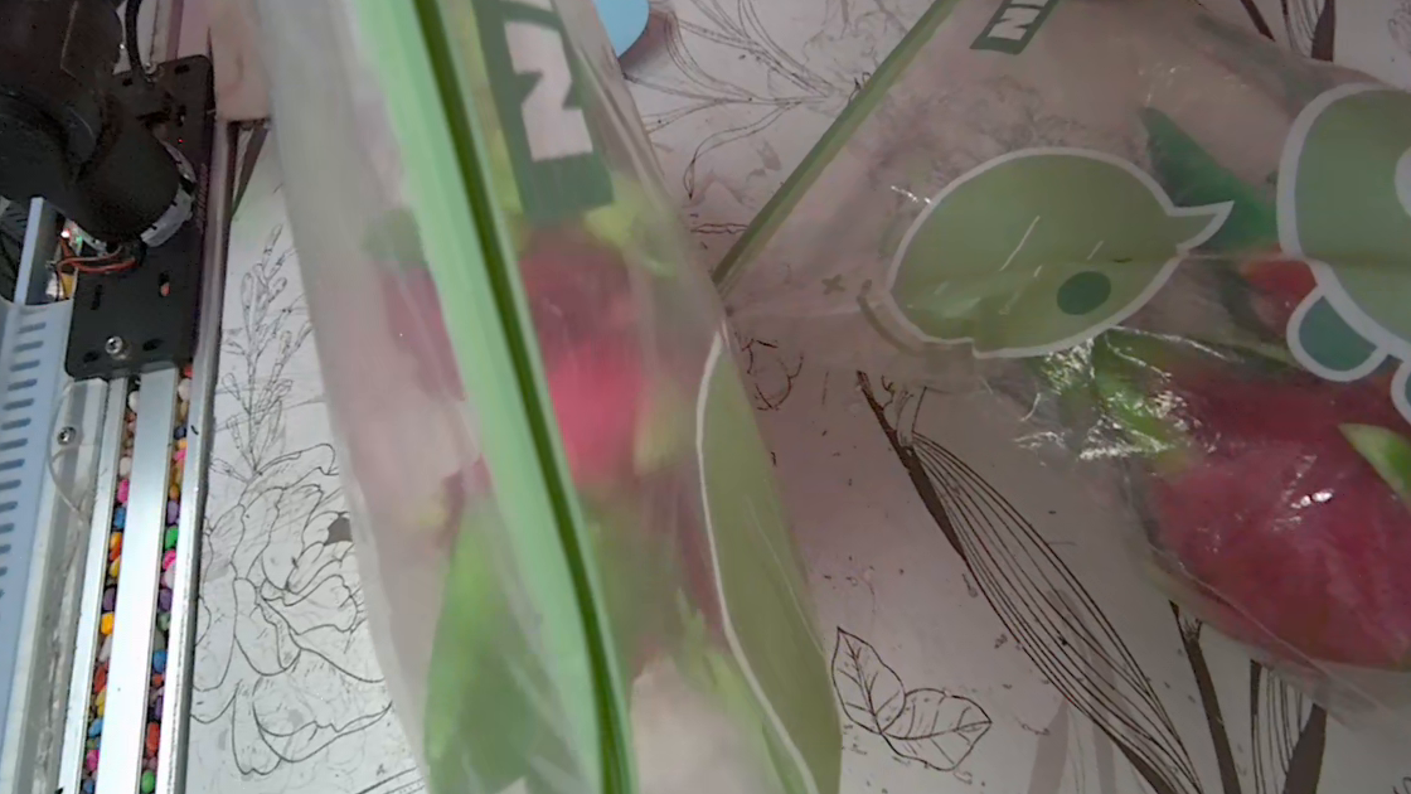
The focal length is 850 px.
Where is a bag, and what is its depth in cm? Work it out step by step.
Location: (1284, 294)
Edges: (1117, 506), (1380, 86)
Span in the image = sqrt((1380 - 1117)^2 + (506 - 86)^2) = 496 px
Actual span ≈ 17.3 cm
Depth = focal length * actual span / span in the image = 850 * 17.3 / 496 = 29.6 cm
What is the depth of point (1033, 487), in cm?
37.3
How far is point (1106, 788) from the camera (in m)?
0.328
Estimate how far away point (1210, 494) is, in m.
0.292
